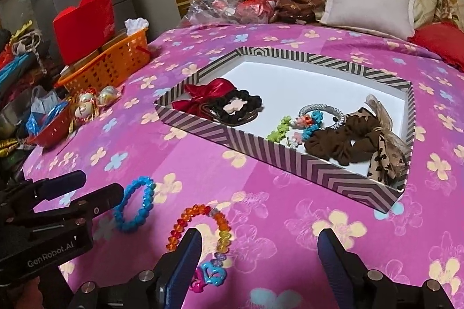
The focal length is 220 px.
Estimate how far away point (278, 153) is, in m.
0.196
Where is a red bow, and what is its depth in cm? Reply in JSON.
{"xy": [201, 93], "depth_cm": 29.9}
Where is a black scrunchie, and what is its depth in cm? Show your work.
Position in the image: (216, 110)
Edge pixels: (214, 118), (257, 95)
Size in the image = √((257 - 214)² + (118 - 95)²) = 49 px
True size ≈ 6.3 cm
Depth = focal length · true size / size in the image = 220 · 6.3 / 49 = 28.3 cm
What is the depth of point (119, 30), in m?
0.468
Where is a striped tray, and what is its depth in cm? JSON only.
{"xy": [354, 185], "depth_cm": 16.8}
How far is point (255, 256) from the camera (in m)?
0.166
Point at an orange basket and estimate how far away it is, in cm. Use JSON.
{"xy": [119, 61], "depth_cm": 45.5}
